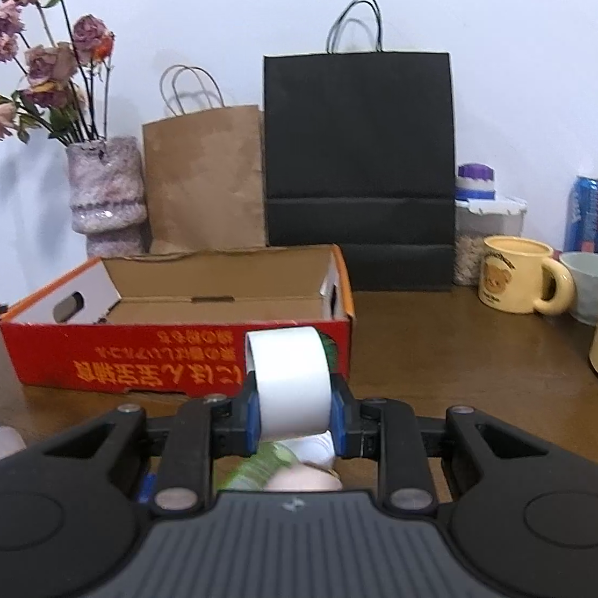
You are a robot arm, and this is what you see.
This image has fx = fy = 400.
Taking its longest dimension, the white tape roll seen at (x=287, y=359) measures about 0.04m.
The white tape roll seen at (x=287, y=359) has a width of 0.02m.
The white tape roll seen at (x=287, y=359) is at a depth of 0.13m.
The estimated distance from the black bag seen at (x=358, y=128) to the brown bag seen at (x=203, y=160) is 0.24m.
